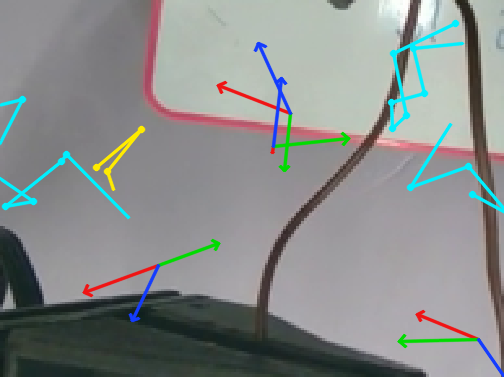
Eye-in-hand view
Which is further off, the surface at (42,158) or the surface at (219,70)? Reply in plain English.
My answer is the surface at (42,158).
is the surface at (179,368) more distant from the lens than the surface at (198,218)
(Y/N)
N
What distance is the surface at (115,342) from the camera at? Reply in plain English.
The camera is 15.9 centimeters from the surface at (115,342).
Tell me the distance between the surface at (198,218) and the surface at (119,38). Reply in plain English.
About 19.7 centimeters.
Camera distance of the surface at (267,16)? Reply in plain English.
Estimated at 59.1 centimeters.
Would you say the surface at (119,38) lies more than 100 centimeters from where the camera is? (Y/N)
N
